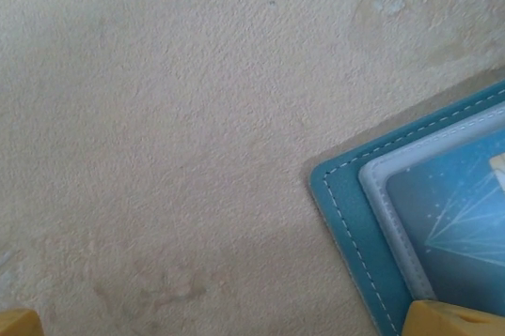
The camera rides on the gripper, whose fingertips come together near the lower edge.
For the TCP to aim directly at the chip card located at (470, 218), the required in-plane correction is 6.2 cm right and 2.5 cm up.
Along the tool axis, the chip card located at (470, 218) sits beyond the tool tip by 0.9 cm.
